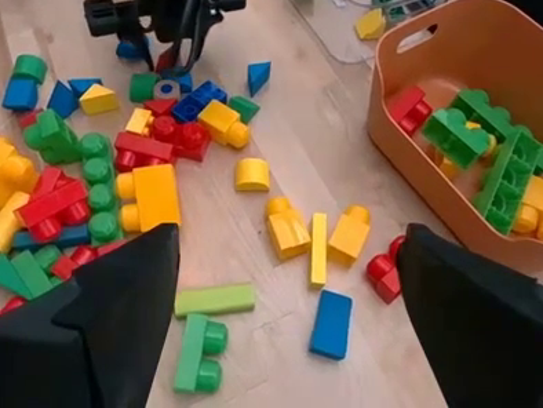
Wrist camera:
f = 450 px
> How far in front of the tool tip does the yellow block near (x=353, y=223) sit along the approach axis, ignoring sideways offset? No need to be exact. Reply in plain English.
Looks like 301 millimetres.
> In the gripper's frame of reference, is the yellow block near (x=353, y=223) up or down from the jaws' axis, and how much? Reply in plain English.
You'd move 159 millimetres down.
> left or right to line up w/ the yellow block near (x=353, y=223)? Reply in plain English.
right
